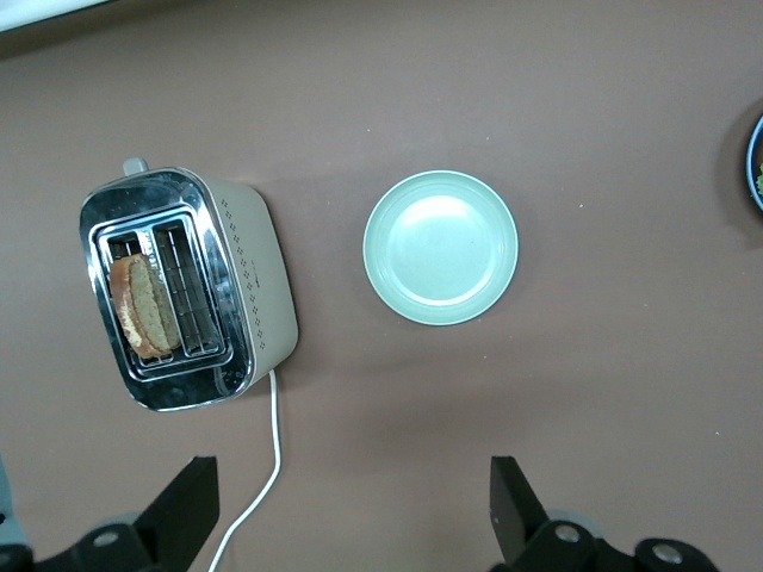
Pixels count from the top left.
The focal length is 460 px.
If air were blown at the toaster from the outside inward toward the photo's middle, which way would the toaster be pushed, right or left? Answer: right
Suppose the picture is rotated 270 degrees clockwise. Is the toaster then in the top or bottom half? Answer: bottom
